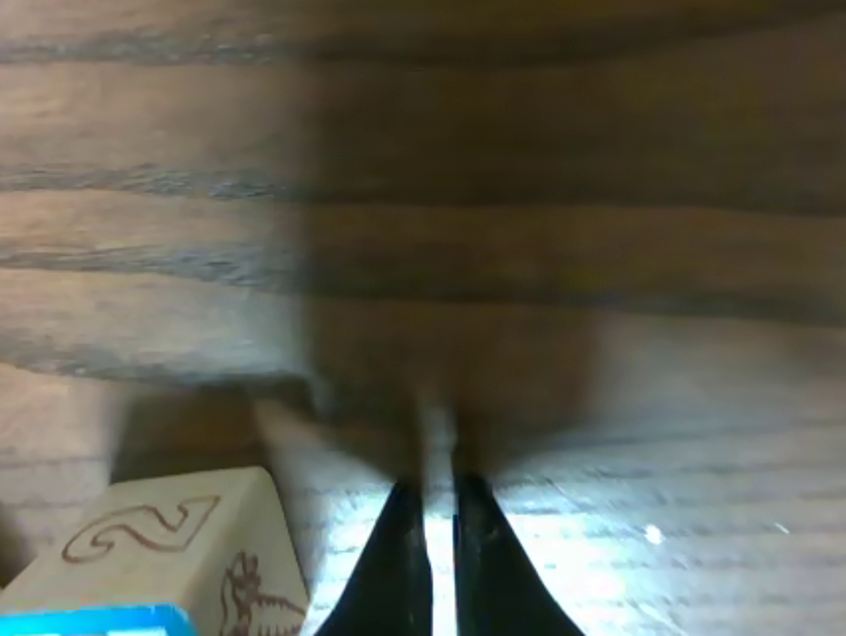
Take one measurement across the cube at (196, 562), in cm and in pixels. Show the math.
Real span ≈ 3.7 cm
Opposite edges: (32, 562), (296, 562)
Span in the image = 296 - 32 = 264 px
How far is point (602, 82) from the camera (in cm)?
8.2
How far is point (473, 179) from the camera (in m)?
0.087
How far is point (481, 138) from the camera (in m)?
0.085
